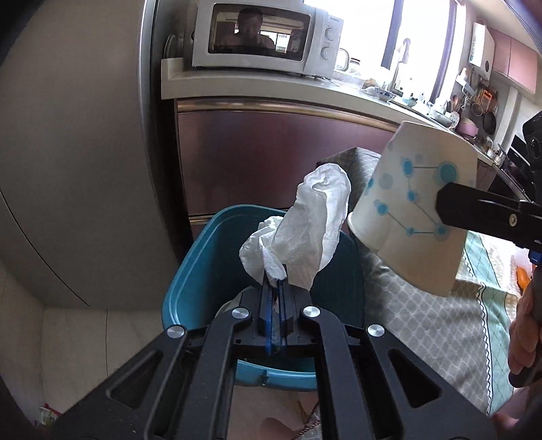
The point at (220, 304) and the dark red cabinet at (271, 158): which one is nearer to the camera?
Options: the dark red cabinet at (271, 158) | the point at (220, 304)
the point at (220, 304)
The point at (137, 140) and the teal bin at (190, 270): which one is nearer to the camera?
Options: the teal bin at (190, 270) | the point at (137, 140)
the teal bin at (190, 270)
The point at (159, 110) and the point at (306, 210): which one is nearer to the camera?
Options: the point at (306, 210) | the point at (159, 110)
the point at (306, 210)
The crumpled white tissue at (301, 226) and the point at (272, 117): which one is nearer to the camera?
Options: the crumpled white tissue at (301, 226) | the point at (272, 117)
the crumpled white tissue at (301, 226)
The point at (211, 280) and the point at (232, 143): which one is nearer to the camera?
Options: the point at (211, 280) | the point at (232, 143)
the point at (211, 280)
